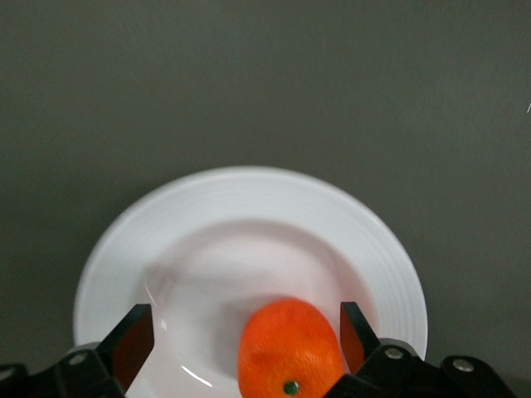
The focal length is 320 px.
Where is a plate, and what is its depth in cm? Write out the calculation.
Pixel: (221, 242)
Edge pixels: (73, 315), (400, 246)
Apparent size = √((400 - 73)² + (315 - 246)²) = 334 px
Actual size ≈ 20.6 cm
Depth = focal length × actual size / apparent size = 320 × 20.6 / 334 = 19.7 cm
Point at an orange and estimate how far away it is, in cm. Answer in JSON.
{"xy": [290, 356], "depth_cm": 18.4}
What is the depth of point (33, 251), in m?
0.23
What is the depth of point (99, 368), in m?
0.10
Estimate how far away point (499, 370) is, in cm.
24.0
